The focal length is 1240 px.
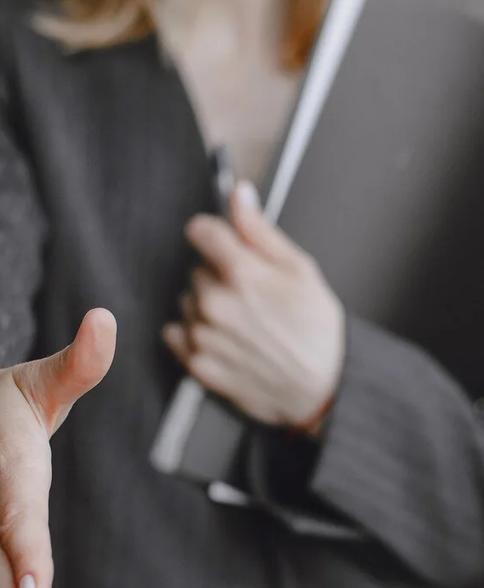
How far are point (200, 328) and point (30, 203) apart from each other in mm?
79

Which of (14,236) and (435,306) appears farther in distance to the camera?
(435,306)

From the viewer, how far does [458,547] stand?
489 mm

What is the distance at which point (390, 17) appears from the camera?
47 cm

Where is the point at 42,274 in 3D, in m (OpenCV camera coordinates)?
(-0.07, -0.01, 0.44)

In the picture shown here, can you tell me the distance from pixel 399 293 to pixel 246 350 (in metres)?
0.09

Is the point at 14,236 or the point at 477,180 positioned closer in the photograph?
the point at 14,236

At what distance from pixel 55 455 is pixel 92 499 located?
3 centimetres

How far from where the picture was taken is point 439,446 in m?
0.49

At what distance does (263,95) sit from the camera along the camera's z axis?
19.4 inches

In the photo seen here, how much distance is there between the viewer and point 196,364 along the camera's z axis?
458 millimetres

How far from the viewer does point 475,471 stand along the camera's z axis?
499 mm

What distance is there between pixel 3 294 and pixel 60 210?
0.10 metres

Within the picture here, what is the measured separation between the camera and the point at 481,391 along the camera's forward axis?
53 centimetres

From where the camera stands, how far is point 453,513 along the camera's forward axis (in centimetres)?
49

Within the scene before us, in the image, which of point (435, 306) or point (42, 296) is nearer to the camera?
point (42, 296)

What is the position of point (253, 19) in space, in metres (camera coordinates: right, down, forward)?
(0.00, -0.11, 0.51)

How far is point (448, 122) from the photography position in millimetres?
486

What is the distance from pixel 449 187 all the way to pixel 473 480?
4.7 inches

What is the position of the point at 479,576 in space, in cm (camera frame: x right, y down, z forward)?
(10, 12, 50)

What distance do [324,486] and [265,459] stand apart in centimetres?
3
